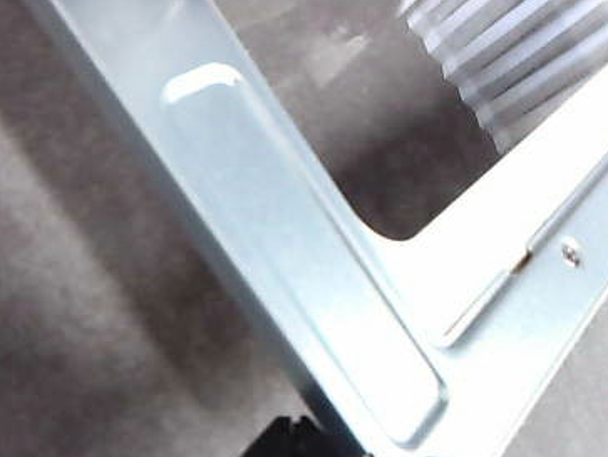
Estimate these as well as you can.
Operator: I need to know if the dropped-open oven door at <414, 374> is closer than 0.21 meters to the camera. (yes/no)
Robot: yes
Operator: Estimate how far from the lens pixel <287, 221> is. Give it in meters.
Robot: 0.128
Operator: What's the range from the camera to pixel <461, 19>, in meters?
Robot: 0.283
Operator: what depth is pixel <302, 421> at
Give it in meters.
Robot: 0.125
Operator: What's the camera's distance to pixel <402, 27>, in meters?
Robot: 0.256
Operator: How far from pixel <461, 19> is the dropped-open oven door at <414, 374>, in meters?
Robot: 0.184
